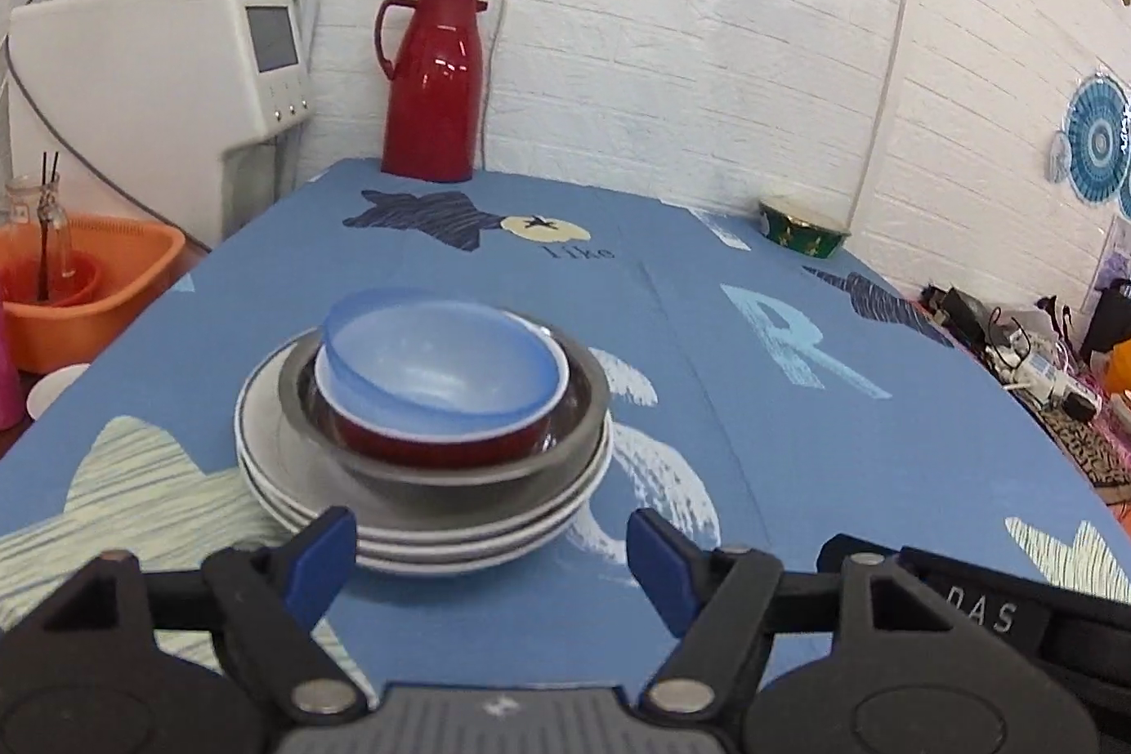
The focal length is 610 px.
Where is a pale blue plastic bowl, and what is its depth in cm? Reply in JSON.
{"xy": [426, 368], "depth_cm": 27.2}
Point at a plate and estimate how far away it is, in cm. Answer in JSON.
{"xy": [298, 470], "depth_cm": 24.8}
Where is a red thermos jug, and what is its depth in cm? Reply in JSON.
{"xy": [435, 102], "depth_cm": 79.6}
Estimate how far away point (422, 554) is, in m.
0.220
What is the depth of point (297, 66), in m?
0.804
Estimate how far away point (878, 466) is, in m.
0.382
